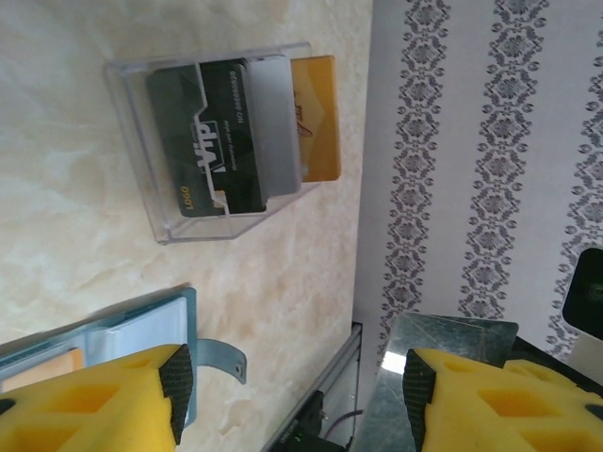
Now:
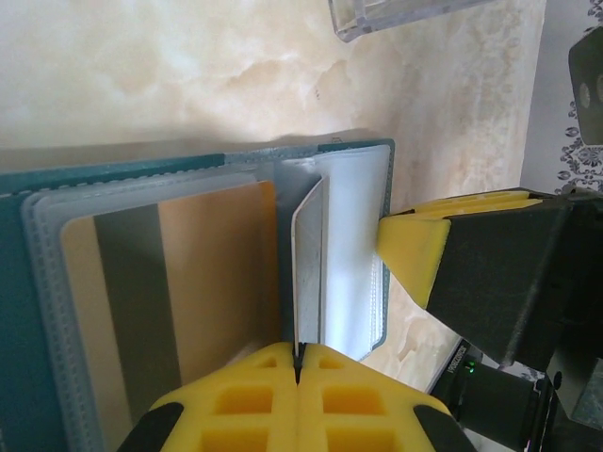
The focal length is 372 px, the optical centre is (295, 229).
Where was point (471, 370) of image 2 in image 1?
[299, 440]
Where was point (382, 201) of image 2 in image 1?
[191, 328]
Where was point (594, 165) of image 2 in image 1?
[405, 271]
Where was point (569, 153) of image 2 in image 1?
[389, 261]
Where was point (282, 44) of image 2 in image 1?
[118, 258]
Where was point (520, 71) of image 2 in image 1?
[340, 209]
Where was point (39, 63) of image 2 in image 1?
out of view
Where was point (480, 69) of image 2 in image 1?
[292, 221]
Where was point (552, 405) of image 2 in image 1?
out of view
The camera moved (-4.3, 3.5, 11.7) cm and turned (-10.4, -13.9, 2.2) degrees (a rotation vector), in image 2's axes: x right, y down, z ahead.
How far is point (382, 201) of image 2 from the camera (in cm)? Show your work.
Match in image 1: (191, 328)
Lens distortion: small
Corrected for the turn = (191, 328) rotated by (10.4, 13.9, -2.2) degrees = (288, 258)
Disparity in x = 288 - 382 = -94 px
Pixels from centre = 288 - 295 = -7 px
Depth = (focal length · move right - pixels from centre · move ahead) / disparity = (372 · (-4.3) - (-7) · 11.7) / (-94) = (-1599.6 - (-81.9)) / (-94) = -1517.7 / (-94) = 16.1 cm
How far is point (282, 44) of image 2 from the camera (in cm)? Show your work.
Match in image 1: (118, 258)
Lens distortion: small
Corrected for the turn = (118, 258) rotated by (10.4, 13.9, -2.2) degrees = (219, 195)
Disparity in y = 195 - 44 = 151 px
Pixels from centre = 195 - 229 = -34 px
Depth = (focal length · move down - pixels from centre · move ahead) / disparity = (372 · 3.5 - (-34) · 11.7) / 151 = (1302 - (-397.8)) / 151 = 1699.8 / 151 = 11.3 cm
